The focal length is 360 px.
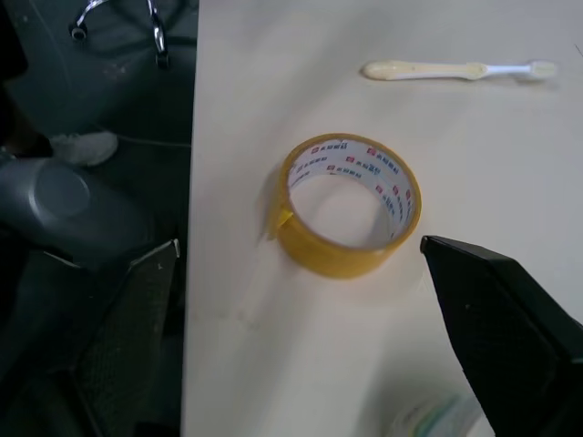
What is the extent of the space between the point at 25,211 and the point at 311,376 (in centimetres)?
35.4

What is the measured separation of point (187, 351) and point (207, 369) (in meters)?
0.014

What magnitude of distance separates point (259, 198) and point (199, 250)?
51 mm

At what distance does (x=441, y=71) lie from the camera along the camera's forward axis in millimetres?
305

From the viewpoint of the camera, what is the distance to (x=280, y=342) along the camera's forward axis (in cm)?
19.4

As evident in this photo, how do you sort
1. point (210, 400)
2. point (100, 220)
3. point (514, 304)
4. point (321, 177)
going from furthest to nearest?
point (100, 220) → point (321, 177) → point (210, 400) → point (514, 304)

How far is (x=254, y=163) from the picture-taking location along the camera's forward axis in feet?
0.813

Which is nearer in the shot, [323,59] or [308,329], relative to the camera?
[308,329]

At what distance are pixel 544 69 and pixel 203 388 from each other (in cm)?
37.4

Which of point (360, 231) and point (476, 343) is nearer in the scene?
point (476, 343)

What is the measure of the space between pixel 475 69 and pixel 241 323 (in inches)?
11.35

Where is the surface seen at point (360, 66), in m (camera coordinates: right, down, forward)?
(0.064, -0.132, 0.309)

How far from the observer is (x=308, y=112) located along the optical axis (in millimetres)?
279

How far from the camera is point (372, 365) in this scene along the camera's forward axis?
19.2 centimetres

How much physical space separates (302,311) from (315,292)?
14mm

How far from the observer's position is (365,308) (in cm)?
20.8

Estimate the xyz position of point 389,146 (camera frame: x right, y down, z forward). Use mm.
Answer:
(77, -54, 269)

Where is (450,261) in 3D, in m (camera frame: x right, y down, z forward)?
(0.042, 0.011, 0.091)

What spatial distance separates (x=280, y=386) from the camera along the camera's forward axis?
0.184 metres

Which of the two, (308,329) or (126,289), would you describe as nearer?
(126,289)

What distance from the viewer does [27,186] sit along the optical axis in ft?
1.222

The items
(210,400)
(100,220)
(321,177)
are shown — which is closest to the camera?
(210,400)

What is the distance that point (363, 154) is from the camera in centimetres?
23.9
